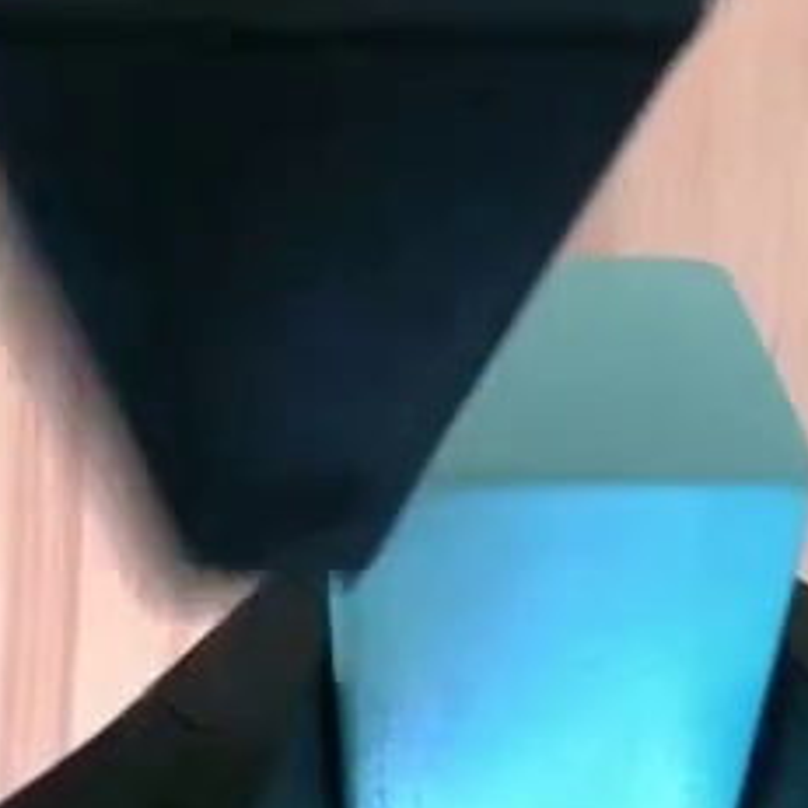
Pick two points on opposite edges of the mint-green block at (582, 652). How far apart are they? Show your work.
Actual size ≈ 3.1 cm
Edges: (333, 589), (763, 698)
Size in pixels = √((763 - 333)² + (698 - 589)²) = 444 px
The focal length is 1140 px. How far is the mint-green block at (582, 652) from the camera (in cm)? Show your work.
Depth = focal length · actual size / size in pixels = 1140 · 3.1 / 444 = 8.0 cm
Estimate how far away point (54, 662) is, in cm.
32.0
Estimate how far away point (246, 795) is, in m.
0.064
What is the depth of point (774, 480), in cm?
6.9
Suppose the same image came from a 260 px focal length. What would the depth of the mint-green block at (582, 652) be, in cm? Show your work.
Depth = focal length · actual size / size in pixels = 260 · 3.1 / 444 = 1.8 cm
